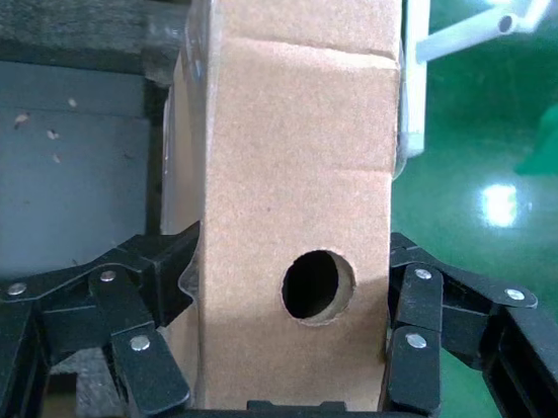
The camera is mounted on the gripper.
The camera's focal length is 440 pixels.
The z-distance from the camera to the cardboard box at (294, 218) is 4.4 inches.
From the lens, the surface at (387, 262) is about 4.7 inches away.
Between the cardboard box at (294, 218) and the surface at (387, 262), the distance is 1.1 inches.
The surface at (516, 327) and the surface at (11, 255) are 16.4 inches apart.
The photo places the surface at (258, 270) at a depth of 4.4 inches.
